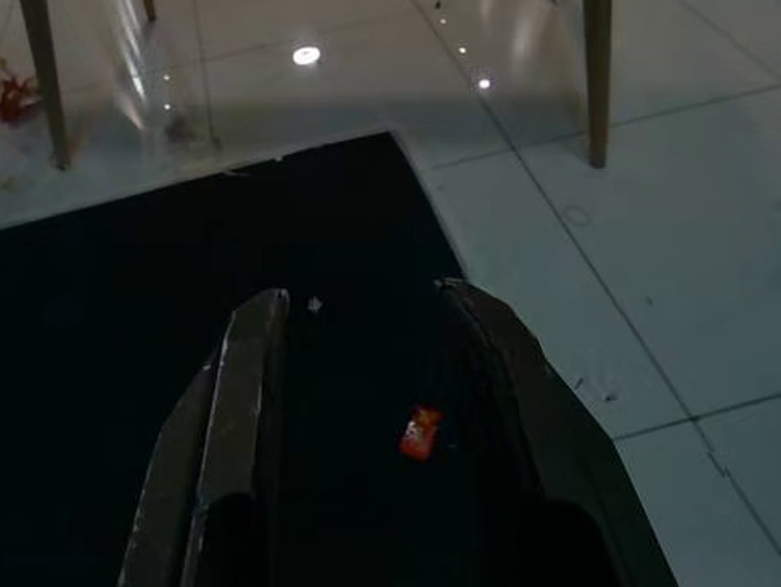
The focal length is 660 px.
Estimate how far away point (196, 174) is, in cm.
125.4
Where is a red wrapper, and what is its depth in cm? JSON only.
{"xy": [420, 433], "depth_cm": 82.9}
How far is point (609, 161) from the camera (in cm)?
114.2
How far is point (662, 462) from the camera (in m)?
0.789
